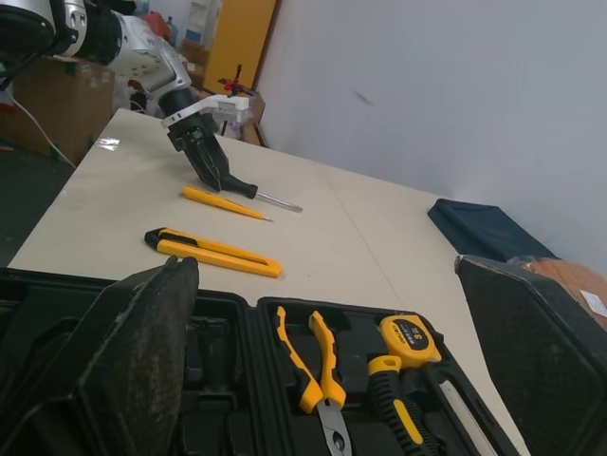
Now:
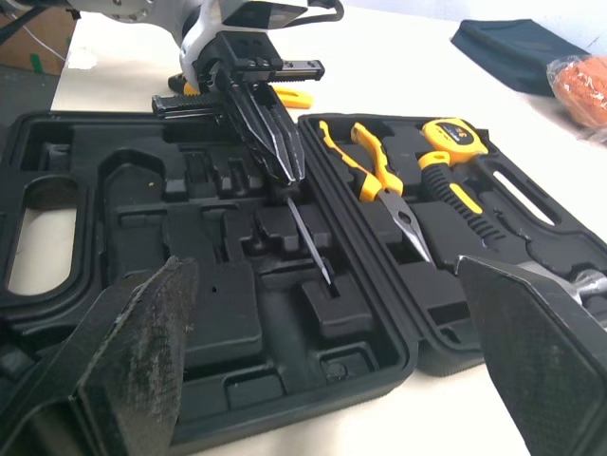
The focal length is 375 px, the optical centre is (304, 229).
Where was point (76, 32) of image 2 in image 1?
[79, 170]
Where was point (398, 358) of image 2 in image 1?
out of view
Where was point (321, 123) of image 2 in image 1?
[280, 308]
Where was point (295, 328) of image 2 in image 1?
out of view
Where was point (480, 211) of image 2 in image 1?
[420, 440]
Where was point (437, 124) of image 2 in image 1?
[395, 322]
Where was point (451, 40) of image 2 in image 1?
[428, 212]
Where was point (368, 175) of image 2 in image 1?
[311, 380]
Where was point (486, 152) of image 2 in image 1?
[438, 359]
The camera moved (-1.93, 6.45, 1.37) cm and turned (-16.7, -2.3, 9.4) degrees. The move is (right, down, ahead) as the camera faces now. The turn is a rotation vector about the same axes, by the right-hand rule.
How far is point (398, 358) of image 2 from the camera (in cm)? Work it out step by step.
Match in image 1: out of view, so can't triangulate
Depth ≈ 17.3 cm
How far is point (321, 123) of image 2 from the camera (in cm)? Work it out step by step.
Match in image 1: (280, 308)
Lens distortion: small
Corrected for the turn = (280, 308) rotated by (16.7, 2.3, -9.4) degrees = (299, 199)
Parallax in y = 199 − 123 = 76 px
Pixels from centre = 199 − 229 = -30 px
Depth = (focal length × move down − pixels from centre × move ahead) ÷ parallax = (375 × 6.45 − (-30) × 1.37) ÷ 76 = (2418.75 − (-41.1)) ÷ 76 = 2459.85 ÷ 76 = 32.4 cm
